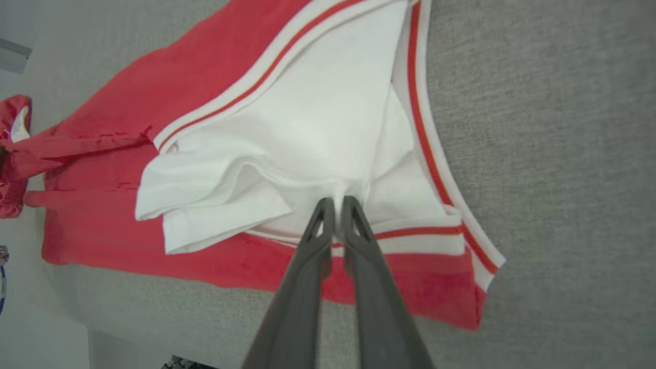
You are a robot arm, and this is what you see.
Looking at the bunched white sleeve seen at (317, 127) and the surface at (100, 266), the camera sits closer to the bunched white sleeve seen at (317, 127).
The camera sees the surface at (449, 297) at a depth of 4 in.
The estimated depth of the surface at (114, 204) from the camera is 8 in.
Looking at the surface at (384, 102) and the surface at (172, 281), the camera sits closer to the surface at (384, 102).
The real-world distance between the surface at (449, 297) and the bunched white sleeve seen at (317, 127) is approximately 4 in.
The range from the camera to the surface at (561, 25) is 4 in.
